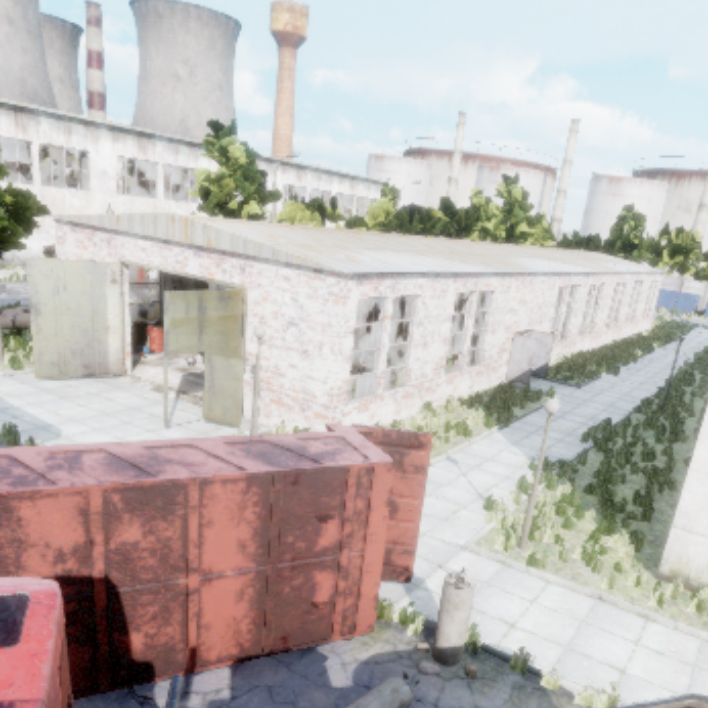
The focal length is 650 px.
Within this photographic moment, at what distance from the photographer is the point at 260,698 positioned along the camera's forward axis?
873cm

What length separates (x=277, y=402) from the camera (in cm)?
2031

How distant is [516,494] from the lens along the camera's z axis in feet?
52.2

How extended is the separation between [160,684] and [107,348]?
16.6m

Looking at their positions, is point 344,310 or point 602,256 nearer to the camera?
point 344,310

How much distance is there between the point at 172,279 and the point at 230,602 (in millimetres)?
22205

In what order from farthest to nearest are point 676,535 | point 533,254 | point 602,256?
point 602,256, point 533,254, point 676,535

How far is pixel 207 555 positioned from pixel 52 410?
43.3 ft

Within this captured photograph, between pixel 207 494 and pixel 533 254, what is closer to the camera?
pixel 207 494

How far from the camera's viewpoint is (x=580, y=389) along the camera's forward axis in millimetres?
30501

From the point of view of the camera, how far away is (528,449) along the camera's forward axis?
68.5 feet

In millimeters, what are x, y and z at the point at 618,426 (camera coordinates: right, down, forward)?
(9945, 2746, 23650)

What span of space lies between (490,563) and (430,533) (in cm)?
165

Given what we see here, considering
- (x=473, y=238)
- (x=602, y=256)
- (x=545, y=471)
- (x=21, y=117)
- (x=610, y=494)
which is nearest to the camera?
(x=610, y=494)

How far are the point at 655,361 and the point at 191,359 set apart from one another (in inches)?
1163

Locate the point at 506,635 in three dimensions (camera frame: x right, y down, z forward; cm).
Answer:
(267, 492, 1063)

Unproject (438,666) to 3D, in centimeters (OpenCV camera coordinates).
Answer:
(135, 497, 969)

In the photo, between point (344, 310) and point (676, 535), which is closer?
point (676, 535)

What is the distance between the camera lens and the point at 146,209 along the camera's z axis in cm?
5422

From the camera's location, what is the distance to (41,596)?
552cm

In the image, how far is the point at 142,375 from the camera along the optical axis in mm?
24493

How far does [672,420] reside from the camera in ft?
83.2

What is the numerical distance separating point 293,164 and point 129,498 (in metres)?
61.8
